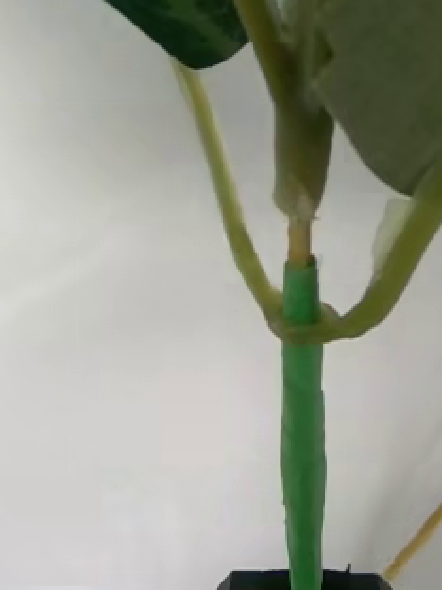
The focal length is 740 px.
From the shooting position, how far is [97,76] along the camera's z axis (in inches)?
7.02

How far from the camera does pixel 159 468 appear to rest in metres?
0.197

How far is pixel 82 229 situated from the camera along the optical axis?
186mm

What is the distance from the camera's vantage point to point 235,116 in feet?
0.586

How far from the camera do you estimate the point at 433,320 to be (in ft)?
0.612

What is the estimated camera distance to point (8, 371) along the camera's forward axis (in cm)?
19.4

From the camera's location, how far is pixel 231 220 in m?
0.184

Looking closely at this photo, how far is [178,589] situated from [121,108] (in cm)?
12.4

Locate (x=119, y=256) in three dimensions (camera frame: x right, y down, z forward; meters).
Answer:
(-0.024, -0.010, 0.187)

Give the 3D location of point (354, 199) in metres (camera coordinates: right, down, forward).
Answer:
(0.033, -0.024, 0.181)

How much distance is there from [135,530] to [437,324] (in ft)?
0.308

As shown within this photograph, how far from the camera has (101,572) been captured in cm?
20.3

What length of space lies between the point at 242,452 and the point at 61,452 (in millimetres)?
46

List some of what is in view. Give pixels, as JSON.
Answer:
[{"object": "blue flower", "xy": [301, 413]}]

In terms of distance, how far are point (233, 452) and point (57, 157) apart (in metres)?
0.086
